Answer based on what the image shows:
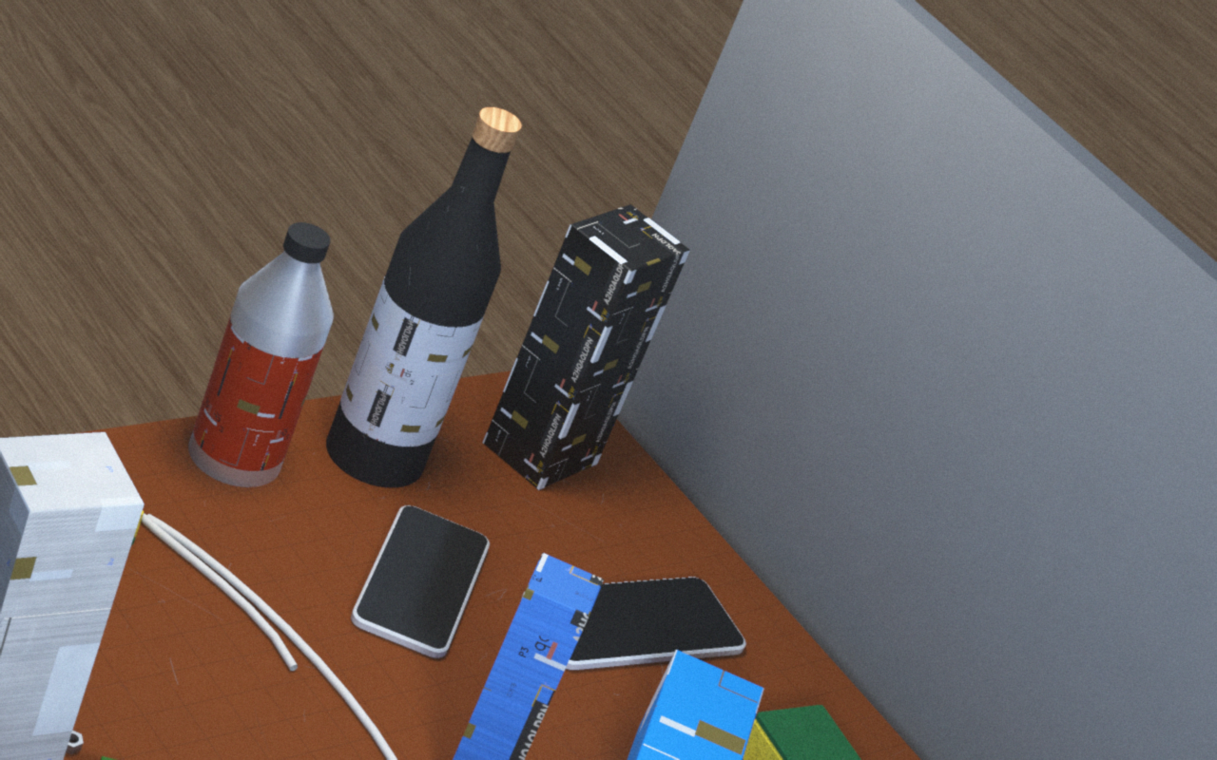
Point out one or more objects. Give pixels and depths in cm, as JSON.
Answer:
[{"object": "box", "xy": [585, 345], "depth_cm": 193.1}]

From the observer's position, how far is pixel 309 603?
180.3cm

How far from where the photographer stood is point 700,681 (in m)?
1.758

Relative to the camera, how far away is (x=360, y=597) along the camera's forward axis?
1815 mm

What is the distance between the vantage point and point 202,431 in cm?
186.9

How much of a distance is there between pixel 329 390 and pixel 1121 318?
4.915 feet

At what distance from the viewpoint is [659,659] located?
1878 millimetres

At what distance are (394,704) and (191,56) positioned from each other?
2.020 m

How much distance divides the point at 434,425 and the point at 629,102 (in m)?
2.084

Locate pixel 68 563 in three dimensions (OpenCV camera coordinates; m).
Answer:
(-0.307, 0.105, 1.498)

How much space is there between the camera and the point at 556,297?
1.936 m

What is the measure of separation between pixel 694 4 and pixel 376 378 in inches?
98.75

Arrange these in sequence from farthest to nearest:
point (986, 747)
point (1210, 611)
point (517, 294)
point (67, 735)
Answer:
1. point (517, 294)
2. point (986, 747)
3. point (1210, 611)
4. point (67, 735)

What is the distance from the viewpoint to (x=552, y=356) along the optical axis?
1.954m

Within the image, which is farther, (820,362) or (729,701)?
(820,362)

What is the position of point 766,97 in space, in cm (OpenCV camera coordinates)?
(12.0, -21.4, 199.7)

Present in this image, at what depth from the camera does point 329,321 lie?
1828 millimetres

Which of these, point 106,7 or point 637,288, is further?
point 106,7
